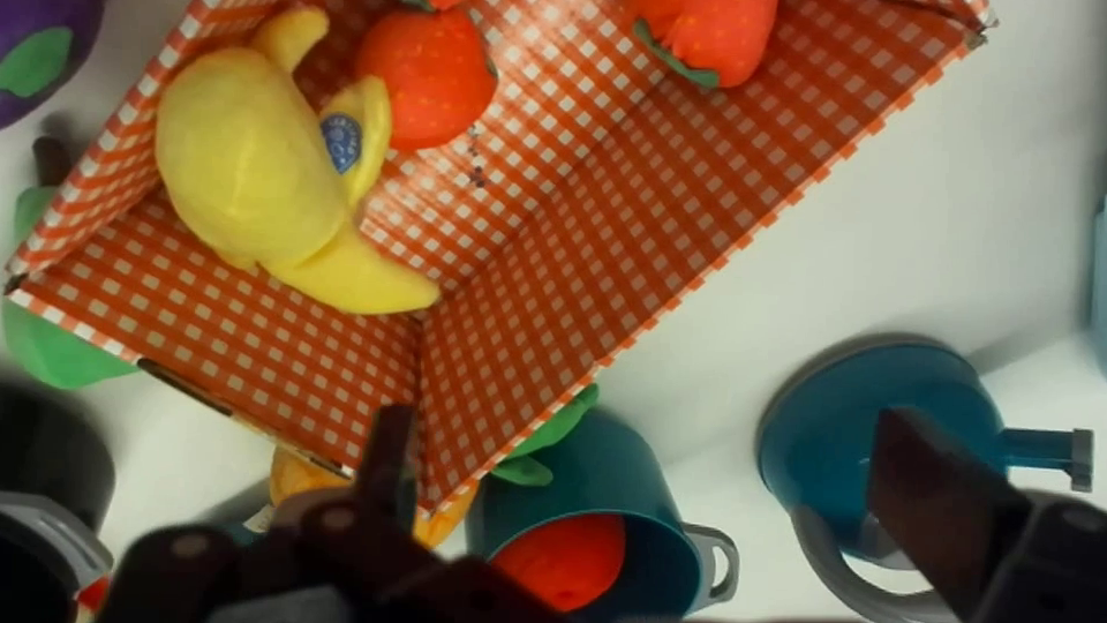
The physical width of the red toy fruit @ (423,55) comes out to 4 cm.
